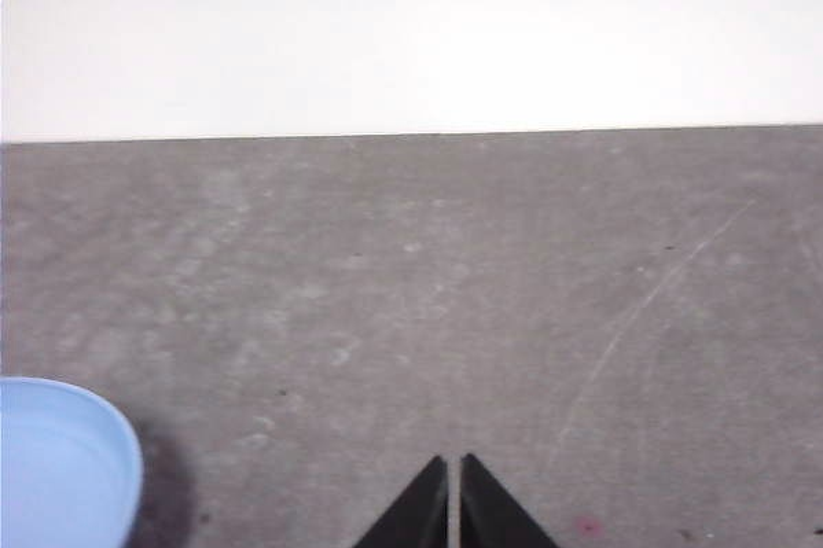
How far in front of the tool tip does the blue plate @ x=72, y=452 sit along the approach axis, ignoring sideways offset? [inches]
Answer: Roughly 5.5 in.
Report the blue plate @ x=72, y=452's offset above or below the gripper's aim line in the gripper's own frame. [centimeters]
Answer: Down: 8.3 cm.
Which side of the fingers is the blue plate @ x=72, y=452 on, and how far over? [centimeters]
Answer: Left: 17.2 cm.
